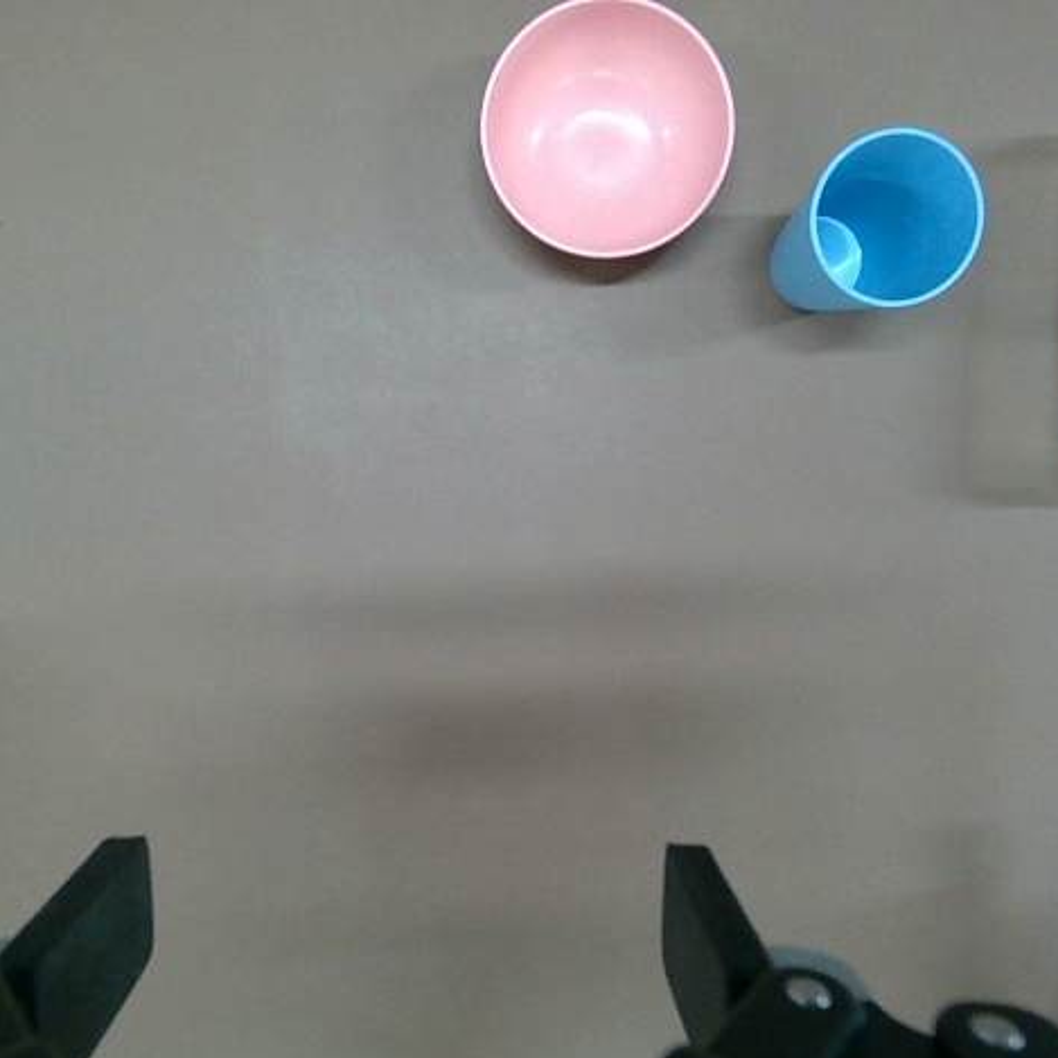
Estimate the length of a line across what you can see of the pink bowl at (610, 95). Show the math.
Physical size ≈ 13.6 cm
Opposite edges: (481, 128), (734, 128)
Size in pixels = 734 − 481 = 253 px
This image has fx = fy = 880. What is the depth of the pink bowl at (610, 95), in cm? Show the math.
Depth = focal length × physical size ÷ size in pixels = 880 × 13.6 ÷ 253 = 47.3 cm
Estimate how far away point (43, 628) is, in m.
0.555
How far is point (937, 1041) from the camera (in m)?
0.098
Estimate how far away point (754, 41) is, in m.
0.507
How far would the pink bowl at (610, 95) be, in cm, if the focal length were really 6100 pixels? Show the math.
Depth = focal length × physical size ÷ size in pixels = 6100 × 13.6 ÷ 253 = 327.9 cm
